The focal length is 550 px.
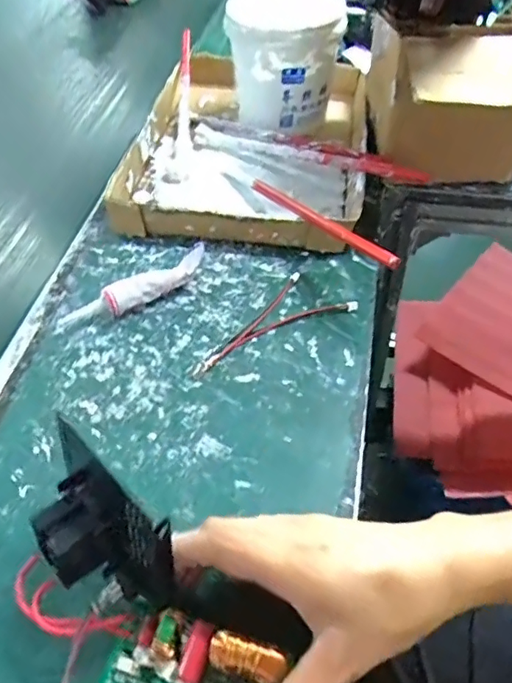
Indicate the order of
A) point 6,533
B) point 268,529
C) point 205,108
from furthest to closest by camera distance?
point 205,108 → point 6,533 → point 268,529

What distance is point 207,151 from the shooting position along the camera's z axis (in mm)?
622

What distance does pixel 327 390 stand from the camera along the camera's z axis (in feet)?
1.341

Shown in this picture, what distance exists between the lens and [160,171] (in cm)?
59.3

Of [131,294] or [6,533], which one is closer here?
[6,533]

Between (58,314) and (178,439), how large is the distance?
0.168 metres

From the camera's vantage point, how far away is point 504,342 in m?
0.987

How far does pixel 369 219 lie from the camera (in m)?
0.528

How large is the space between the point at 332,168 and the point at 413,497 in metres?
0.833

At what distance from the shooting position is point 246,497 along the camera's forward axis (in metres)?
0.357

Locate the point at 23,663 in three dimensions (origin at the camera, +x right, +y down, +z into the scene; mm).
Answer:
(-128, 176, 299)

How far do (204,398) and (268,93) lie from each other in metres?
0.384

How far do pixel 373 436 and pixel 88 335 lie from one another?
880 mm

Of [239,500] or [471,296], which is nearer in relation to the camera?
[239,500]

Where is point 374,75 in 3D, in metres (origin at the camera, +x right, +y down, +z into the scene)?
(0.138, -0.309, 0.635)

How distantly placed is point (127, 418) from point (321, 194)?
0.326 m

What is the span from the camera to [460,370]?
1006mm

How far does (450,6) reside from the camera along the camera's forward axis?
0.446 m

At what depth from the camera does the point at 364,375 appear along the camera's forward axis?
0.417 meters

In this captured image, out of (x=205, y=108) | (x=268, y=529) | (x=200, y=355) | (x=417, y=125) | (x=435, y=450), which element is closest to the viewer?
(x=268, y=529)

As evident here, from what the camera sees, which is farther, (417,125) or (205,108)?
(205,108)

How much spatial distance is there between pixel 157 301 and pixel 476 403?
66.3 cm

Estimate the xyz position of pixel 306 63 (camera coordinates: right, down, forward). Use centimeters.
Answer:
(5.4, -29.8, 58.6)
